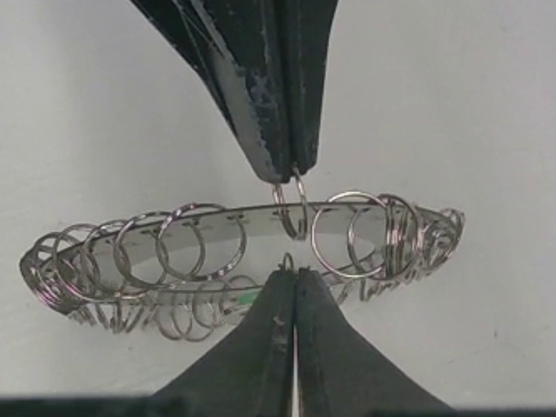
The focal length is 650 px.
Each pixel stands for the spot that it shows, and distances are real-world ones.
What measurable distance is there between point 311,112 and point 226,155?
0.188 meters

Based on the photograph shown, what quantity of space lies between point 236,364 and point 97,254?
0.102 meters

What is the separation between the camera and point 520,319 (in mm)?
314

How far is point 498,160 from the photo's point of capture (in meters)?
0.342

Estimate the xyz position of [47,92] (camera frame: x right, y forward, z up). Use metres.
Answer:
(-0.113, 0.323, 0.057)

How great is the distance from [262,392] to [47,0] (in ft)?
1.025

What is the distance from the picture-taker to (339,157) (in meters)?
0.331

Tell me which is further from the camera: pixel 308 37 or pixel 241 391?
pixel 308 37

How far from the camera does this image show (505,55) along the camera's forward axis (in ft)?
1.197

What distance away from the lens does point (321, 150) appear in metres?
0.331

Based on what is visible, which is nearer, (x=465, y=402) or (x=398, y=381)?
(x=398, y=381)

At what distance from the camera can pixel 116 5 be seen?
0.344 m

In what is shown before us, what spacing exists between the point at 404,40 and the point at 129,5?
0.150m

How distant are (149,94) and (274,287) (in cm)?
22.0

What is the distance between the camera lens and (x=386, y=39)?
1.175 ft

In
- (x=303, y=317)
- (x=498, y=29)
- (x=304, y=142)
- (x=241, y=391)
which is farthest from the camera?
(x=498, y=29)

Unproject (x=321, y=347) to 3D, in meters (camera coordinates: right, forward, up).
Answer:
(0.007, 0.098, -0.021)

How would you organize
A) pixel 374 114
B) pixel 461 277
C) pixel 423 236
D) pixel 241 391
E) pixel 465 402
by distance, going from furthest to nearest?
pixel 374 114, pixel 461 277, pixel 465 402, pixel 423 236, pixel 241 391

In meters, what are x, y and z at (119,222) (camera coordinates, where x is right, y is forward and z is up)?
(-0.073, 0.304, -0.007)

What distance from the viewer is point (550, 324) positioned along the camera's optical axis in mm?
315

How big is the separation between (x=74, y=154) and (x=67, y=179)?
0.043ft

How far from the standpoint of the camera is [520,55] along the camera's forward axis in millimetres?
366
